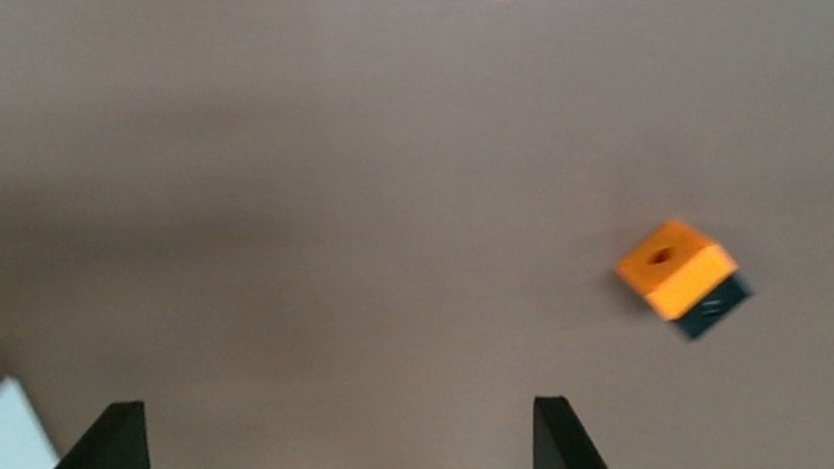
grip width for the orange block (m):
0.078
